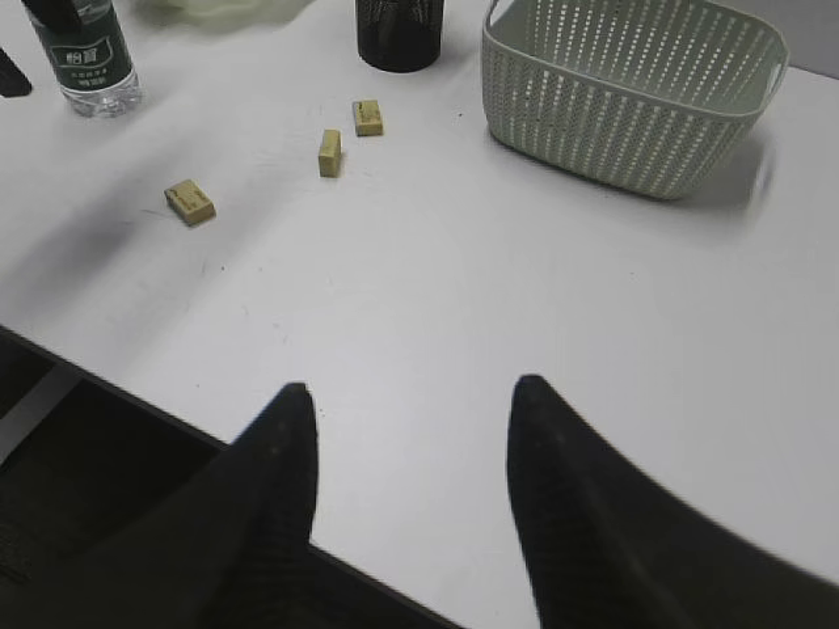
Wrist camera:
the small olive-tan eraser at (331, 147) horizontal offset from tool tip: 5.6 centimeters to the left
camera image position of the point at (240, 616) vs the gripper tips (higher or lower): lower
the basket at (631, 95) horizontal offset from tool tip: 14.6 centimeters to the right
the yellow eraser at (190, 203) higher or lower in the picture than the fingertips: higher
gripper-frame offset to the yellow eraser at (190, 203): 15.1 centimeters to the left, 5.9 centimeters down, 34.0 centimeters forward
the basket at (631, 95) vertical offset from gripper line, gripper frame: 1.4 centimeters up
